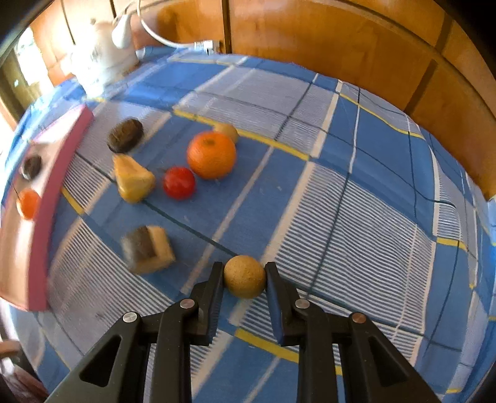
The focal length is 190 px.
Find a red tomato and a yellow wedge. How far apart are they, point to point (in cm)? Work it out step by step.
Red tomato: at (179, 183), depth: about 13.6 cm
Yellow wedge: at (133, 180), depth: about 12.4 cm
Difference across the image: about 3.4 cm
Depth difference = 13.6 - 12.4 = 1.2 cm
Straight-line distance = sqrt(difference across the image^2 + depth difference^2) = sqrt(3.4^2 + 1.2^2) = 3.6 cm
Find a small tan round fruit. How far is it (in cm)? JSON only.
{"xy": [245, 281], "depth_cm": 10.3}
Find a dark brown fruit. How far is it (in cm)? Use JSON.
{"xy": [125, 135], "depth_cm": 15.7}
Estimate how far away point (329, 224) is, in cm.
14.1
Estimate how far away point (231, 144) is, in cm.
14.1
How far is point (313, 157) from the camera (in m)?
0.167
